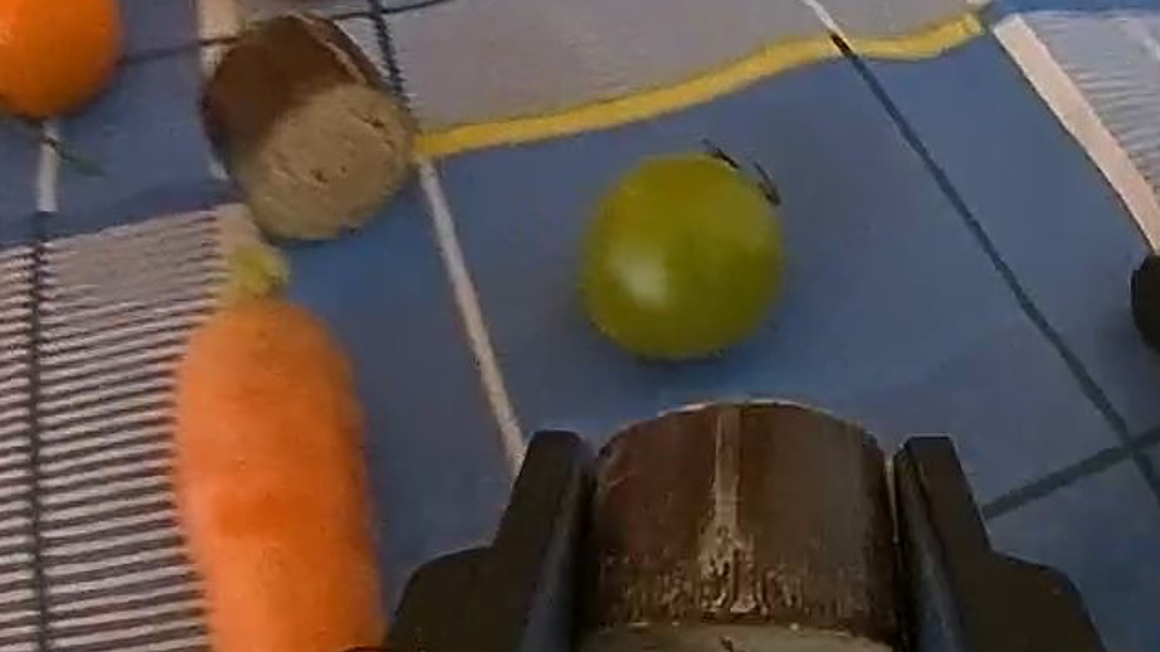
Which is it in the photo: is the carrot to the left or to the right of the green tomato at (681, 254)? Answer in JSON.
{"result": "left"}
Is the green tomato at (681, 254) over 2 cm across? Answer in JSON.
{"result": true}
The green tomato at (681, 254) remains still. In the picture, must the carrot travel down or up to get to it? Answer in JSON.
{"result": "up"}
